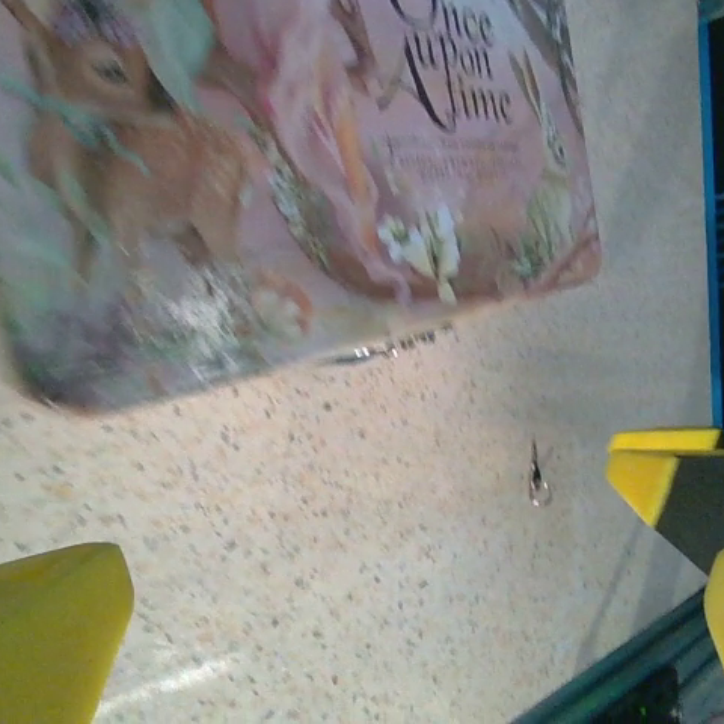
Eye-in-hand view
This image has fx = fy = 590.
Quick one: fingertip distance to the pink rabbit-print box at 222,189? Approx. 9.6 centimetres.
